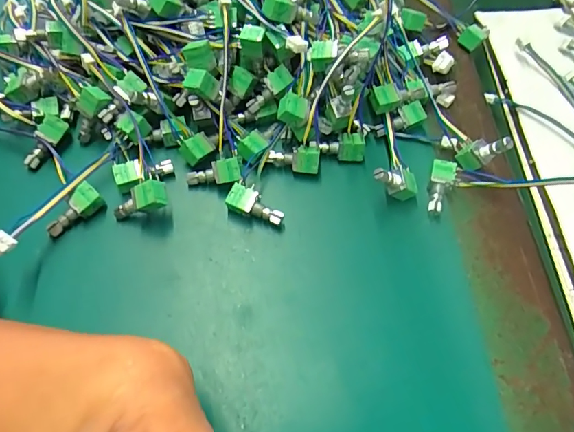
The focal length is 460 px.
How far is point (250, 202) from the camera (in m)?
0.218
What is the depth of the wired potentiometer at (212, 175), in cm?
22.7
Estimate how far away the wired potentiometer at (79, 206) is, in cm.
22.0
